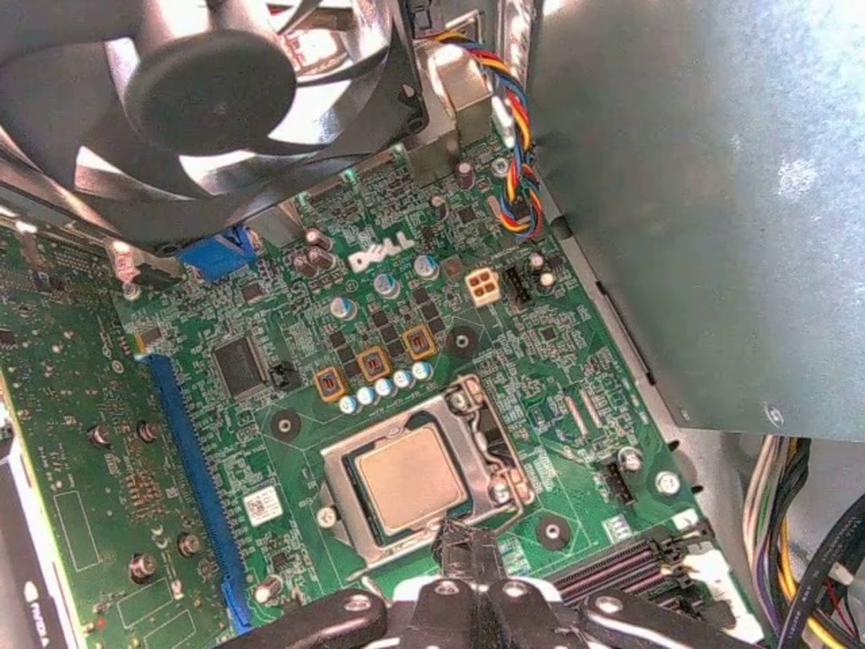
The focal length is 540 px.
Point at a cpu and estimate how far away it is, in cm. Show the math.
Position in the image: (407, 482)
Endpoints: (369, 497), (450, 460)
Size in the image = √((450 − 369)² + (497 − 460)²) = 89 px
Real size ≈ 3.3 cm
Depth = focal length × real size ÷ size in the image = 540 × 3.3 ÷ 89 = 20.0 cm
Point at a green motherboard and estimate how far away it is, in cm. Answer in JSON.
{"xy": [541, 367], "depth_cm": 20.2}
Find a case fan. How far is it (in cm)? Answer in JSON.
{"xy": [204, 102], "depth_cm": 11.7}
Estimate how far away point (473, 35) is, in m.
0.19
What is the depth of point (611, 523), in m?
0.19
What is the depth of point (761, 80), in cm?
8.3
